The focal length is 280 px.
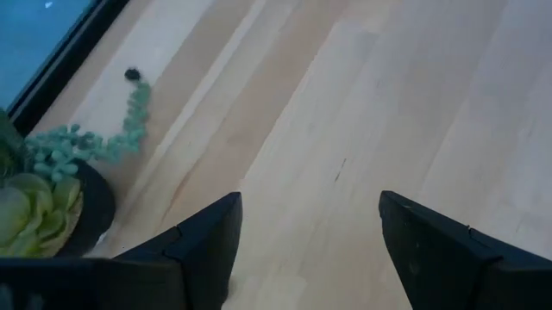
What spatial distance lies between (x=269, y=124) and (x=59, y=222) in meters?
0.184

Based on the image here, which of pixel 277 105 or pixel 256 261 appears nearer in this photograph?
pixel 256 261

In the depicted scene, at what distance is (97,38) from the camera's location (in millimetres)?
325

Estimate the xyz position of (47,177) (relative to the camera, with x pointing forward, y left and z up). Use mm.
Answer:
(206, 172, -15)

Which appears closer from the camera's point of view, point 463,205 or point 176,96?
point 463,205

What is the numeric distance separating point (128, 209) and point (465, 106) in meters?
0.332

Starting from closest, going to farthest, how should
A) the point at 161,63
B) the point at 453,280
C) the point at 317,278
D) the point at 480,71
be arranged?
the point at 453,280 → the point at 317,278 → the point at 480,71 → the point at 161,63

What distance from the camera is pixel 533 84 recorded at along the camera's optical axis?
25.5cm

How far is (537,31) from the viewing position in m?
0.269

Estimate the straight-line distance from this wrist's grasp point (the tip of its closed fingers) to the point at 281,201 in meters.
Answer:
0.145

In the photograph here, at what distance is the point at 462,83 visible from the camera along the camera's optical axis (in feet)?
0.865

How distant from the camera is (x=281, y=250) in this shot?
0.241 m

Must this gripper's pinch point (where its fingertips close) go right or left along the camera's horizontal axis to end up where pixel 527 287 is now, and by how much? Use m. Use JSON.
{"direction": "right", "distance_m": 0.030}

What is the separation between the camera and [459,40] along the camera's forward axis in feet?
0.906

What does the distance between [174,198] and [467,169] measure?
0.267m

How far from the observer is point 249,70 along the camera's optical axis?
11.56 inches

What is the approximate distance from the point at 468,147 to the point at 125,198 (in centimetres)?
32.3

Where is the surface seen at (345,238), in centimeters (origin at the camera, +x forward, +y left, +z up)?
(23.8, -5.7, -6.9)

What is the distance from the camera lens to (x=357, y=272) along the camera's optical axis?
0.230 m

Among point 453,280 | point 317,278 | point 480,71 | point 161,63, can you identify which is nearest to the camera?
point 453,280

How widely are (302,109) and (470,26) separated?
0.626 ft

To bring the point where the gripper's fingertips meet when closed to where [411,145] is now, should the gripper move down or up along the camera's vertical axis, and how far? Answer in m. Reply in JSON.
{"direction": "up", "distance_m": 0.031}

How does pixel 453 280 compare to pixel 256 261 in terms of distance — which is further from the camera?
pixel 256 261

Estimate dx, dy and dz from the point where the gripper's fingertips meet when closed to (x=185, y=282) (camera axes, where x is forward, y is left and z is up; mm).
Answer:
(-48, 31, -9)

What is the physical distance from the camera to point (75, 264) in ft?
0.117

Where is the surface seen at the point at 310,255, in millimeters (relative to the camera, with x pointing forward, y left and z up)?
(238, -27, -83)

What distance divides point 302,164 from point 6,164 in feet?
0.721
